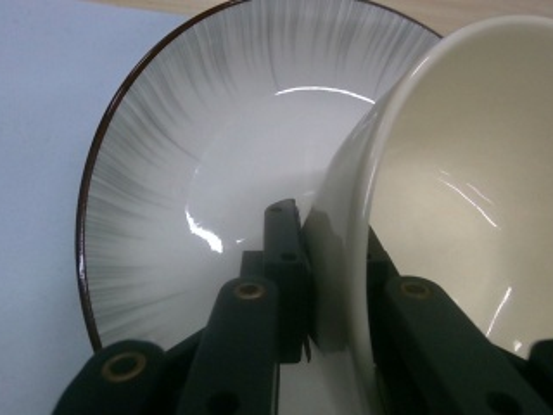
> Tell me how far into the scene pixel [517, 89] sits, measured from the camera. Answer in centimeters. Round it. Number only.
9
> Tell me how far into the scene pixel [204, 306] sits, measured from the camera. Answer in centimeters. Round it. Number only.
12
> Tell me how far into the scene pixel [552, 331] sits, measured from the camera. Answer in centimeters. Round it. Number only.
11
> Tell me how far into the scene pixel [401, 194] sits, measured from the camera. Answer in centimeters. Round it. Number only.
13
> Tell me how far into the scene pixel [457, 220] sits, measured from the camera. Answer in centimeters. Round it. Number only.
13
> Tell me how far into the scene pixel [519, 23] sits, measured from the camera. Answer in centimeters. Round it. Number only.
8
